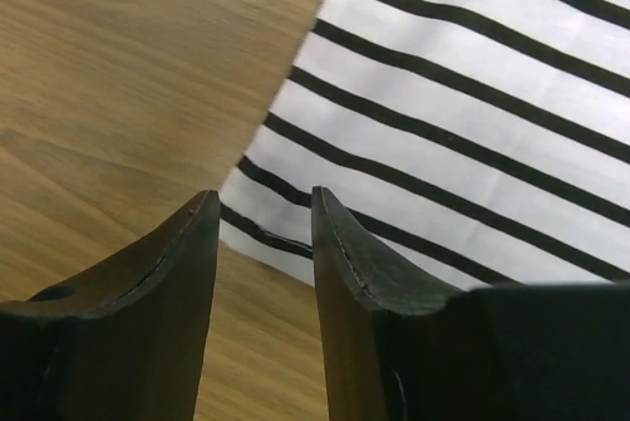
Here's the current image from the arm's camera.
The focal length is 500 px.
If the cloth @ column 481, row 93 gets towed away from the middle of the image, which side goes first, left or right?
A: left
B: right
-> B
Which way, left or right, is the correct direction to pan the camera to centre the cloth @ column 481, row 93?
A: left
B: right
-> B
